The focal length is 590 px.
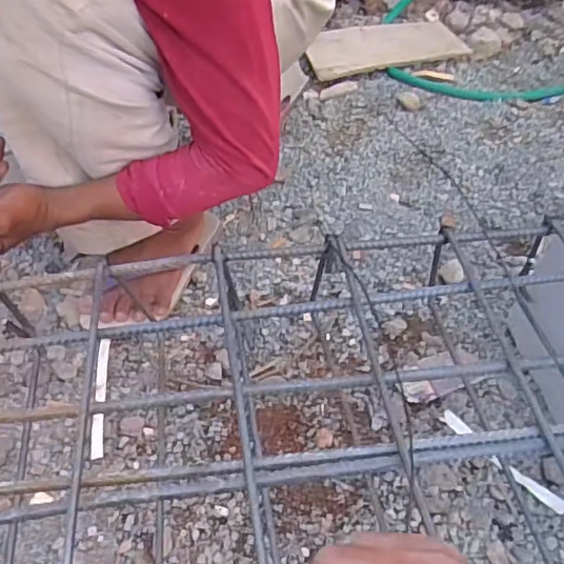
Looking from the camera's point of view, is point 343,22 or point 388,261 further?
point 343,22

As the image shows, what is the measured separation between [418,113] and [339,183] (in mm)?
274

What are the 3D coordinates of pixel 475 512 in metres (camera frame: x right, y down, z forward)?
(0.204, 0.244, 0.622)

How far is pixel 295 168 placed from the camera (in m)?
1.00

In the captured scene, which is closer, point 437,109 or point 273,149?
point 273,149

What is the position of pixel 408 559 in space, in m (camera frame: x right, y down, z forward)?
(0.047, 0.103, 0.220)

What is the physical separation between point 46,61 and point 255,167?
0.738 feet

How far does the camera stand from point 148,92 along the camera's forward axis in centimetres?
58.8

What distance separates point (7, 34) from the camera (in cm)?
47.2

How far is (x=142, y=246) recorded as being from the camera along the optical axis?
2.612 ft

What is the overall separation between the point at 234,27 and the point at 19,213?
27.7cm

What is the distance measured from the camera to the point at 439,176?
3.200 feet

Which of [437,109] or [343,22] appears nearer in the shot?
[437,109]

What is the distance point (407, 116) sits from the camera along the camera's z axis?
3.656 ft

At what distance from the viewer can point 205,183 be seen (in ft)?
2.05

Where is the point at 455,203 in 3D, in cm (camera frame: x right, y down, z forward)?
(27.2, -12.3, 92.9)

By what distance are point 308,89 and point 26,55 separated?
76.1 centimetres

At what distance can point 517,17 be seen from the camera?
4.371 ft

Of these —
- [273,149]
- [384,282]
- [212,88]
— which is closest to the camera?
[212,88]

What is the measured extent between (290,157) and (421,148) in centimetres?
22.9

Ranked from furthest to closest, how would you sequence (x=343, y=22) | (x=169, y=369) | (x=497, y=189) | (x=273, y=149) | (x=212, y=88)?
(x=343, y=22)
(x=497, y=189)
(x=169, y=369)
(x=273, y=149)
(x=212, y=88)

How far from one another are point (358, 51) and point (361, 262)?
1.922ft

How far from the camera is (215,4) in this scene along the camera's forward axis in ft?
1.67
